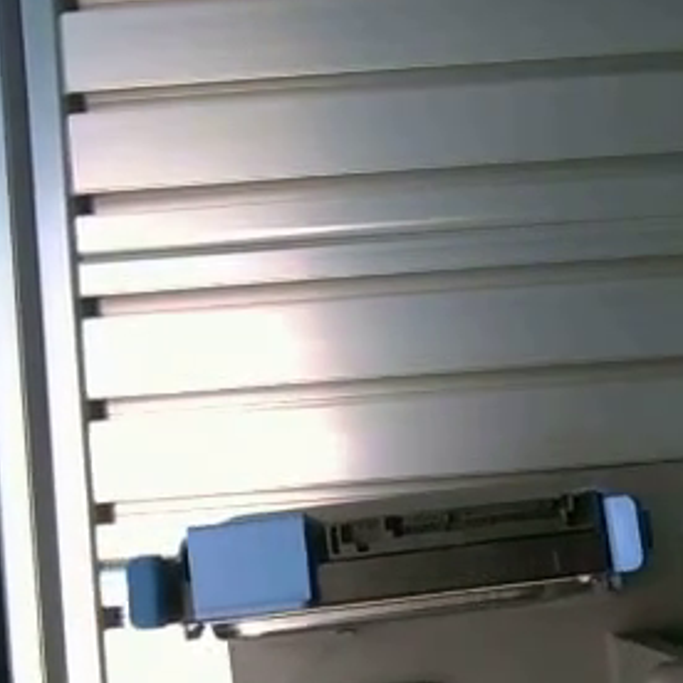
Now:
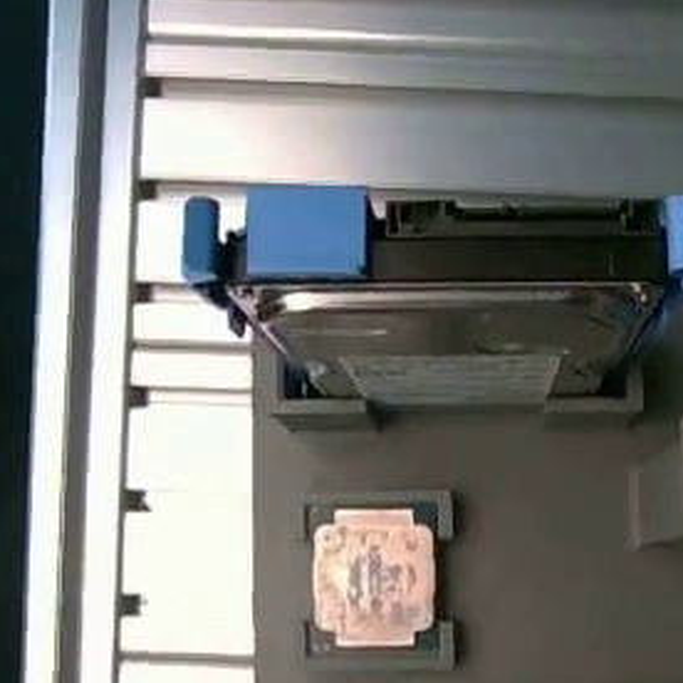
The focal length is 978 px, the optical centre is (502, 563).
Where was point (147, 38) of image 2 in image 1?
[79, 263]
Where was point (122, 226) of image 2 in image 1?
[75, 449]
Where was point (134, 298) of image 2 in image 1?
[96, 518]
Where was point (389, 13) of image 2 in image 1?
[327, 205]
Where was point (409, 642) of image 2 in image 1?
out of view
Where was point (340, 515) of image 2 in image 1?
out of view
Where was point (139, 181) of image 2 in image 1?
[87, 401]
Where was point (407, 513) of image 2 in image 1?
out of view
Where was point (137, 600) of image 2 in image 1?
out of view
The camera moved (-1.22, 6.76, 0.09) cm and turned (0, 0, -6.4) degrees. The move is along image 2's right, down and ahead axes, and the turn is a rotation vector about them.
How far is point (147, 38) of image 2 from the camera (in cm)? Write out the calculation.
Same point in image 1: (79, 263)
Lens distortion: too large to triangulate
Depth by eye ≈ 37.6 cm
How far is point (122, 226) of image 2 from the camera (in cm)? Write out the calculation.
Same point in image 1: (75, 449)
Lens distortion: small
Without the rotation = (75, 449) rotated by (0, 0, 6.4) degrees = (90, 402)
Shift in y = 402 - 226 = 176 px
Pixels from centre = 402 - 563 = -161 px
Depth = (focal length × move down - pixels from centre × move ahead) / shift = (978 × 6.76 - (-161) × 0.09) / 176 = (6611.28 - (-14.49)) / 176 = 6625.77 / 176 = 37.6 cm
